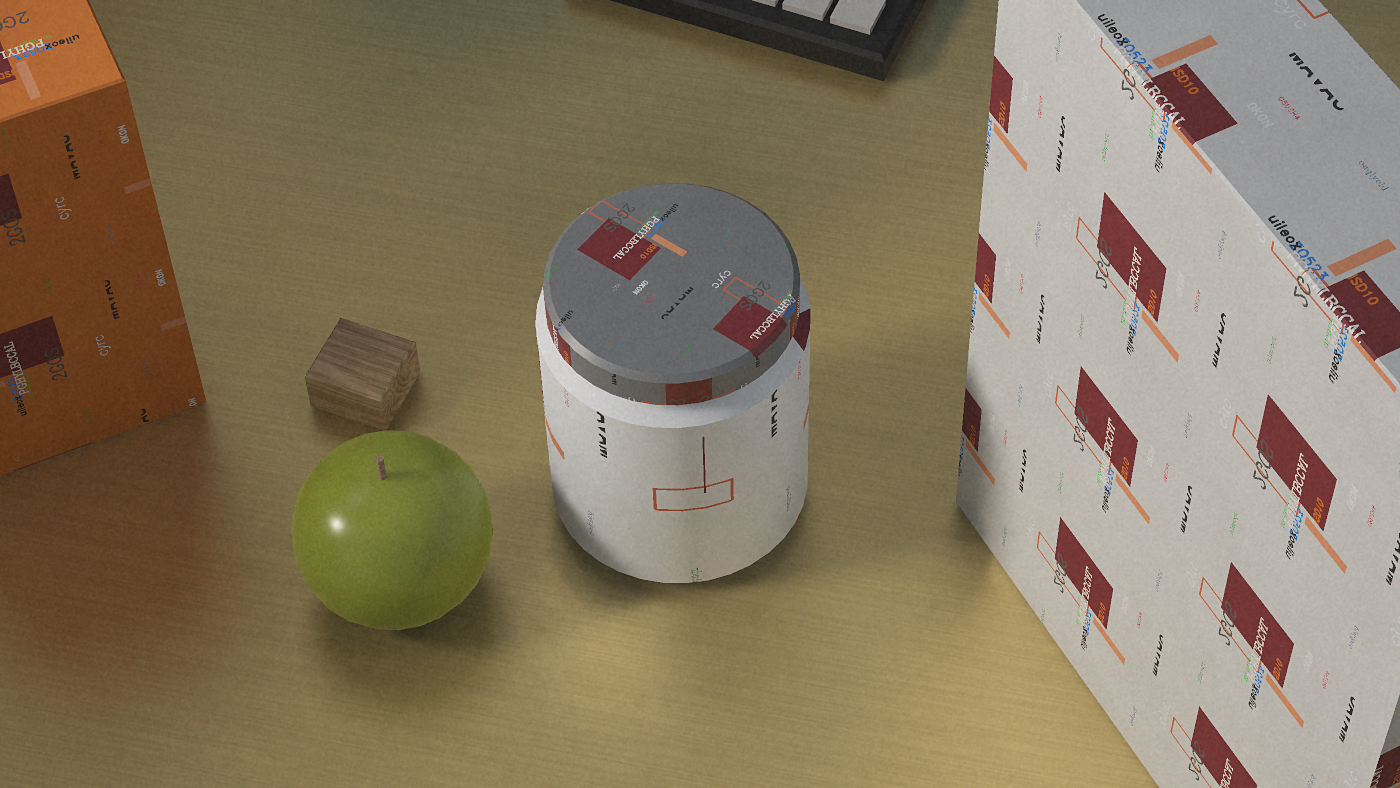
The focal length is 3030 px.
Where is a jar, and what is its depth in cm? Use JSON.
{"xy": [675, 382], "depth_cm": 90.7}
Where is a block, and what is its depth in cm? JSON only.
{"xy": [362, 374], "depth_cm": 102.7}
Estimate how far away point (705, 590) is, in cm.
99.4
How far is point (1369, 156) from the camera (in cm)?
74.6
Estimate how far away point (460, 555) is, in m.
0.954
